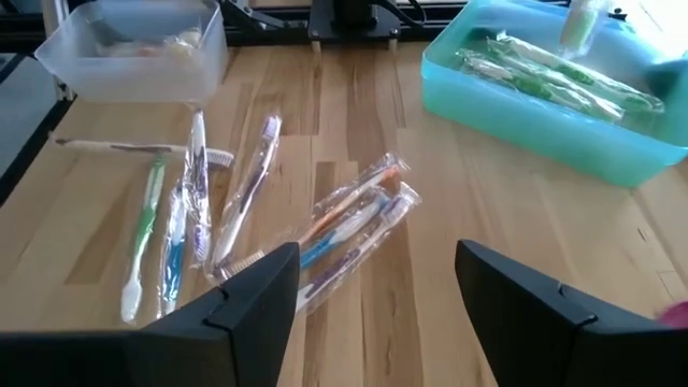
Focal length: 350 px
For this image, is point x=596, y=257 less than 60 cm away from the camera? Yes.
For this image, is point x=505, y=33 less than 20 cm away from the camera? No.
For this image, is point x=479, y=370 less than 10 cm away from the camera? No.
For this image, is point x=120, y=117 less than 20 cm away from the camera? No.
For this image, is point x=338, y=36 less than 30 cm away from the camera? No.
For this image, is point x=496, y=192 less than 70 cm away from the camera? Yes.
